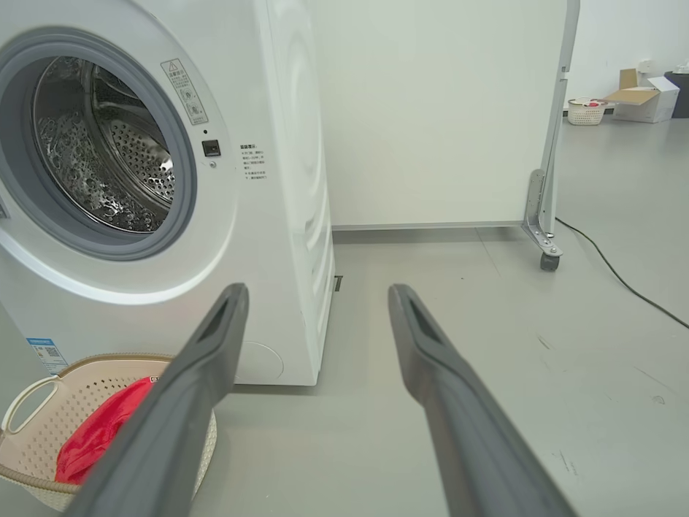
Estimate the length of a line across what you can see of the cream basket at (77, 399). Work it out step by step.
Real span ~ 21.9 cm
Edge pixels: (18, 484), (110, 354)
Span in pixels = sqrt((110 - 18)**2 + (484 - 354)**2) = 159 px
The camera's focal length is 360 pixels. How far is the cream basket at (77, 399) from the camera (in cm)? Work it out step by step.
Depth = focal length * real span / span in pixels = 360 * 21.9 / 159 = 49.6 cm
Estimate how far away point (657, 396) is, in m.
0.55
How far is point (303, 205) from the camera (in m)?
0.56
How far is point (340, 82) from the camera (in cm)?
90.5
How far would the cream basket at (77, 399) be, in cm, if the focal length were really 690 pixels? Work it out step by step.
Depth = focal length * real span / span in pixels = 690 * 21.9 / 159 = 95.0 cm
